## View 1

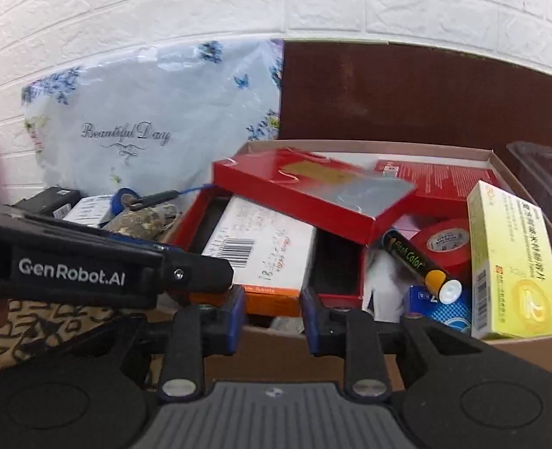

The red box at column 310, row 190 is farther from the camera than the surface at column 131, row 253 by 11.8 centimeters.
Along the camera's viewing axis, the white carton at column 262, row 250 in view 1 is 19.1 centimeters out.
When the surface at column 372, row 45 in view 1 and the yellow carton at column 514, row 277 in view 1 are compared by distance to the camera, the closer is the yellow carton at column 514, row 277 in view 1.
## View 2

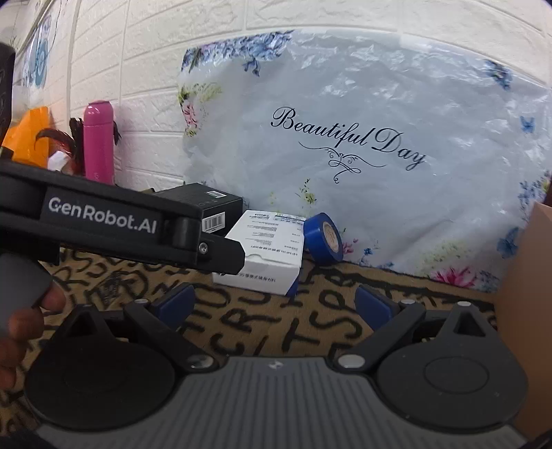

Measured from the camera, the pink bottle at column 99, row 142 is 37.7 centimeters away.
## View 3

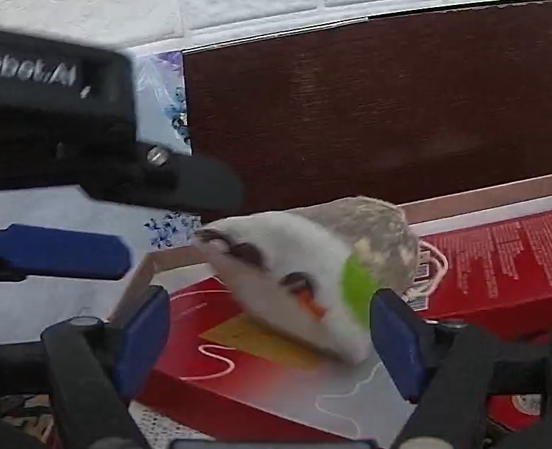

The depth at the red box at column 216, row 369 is 18.3 centimeters.
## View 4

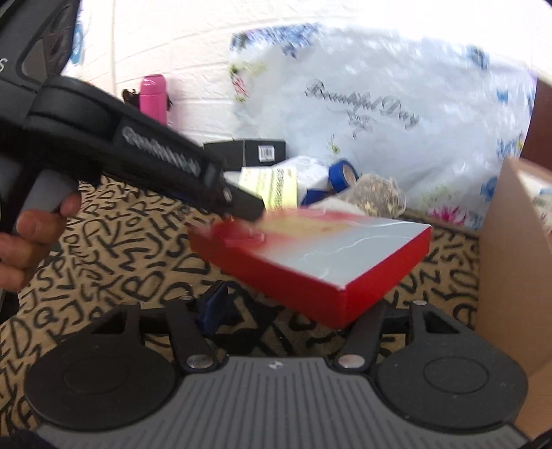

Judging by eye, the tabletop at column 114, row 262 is 23.6 centimeters from the camera.
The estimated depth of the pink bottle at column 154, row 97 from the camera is 46.4 centimeters.
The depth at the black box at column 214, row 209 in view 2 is 29.4 centimeters.
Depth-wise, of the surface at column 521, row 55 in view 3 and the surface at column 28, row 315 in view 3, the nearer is the surface at column 521, row 55 in view 3.
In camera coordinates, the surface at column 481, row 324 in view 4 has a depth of 15.3 centimeters.
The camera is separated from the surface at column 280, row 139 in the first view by 40.3 centimeters.
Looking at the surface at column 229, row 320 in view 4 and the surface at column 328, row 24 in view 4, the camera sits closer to the surface at column 229, row 320 in view 4.
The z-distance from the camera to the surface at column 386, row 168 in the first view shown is 31.4 centimeters.
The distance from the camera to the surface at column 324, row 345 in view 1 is 8.8 centimeters.
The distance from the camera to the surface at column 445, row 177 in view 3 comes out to 35.5 centimeters.
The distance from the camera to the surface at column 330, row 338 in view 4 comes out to 17.2 centimeters.
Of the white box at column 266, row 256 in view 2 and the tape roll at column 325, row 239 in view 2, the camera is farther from the tape roll.
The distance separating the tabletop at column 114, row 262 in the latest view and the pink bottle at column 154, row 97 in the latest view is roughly 40.6 centimeters.
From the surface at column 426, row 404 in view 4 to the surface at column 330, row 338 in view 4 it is 14.2 centimeters.
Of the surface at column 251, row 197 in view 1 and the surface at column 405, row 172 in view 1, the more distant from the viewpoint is the surface at column 405, row 172 in view 1.
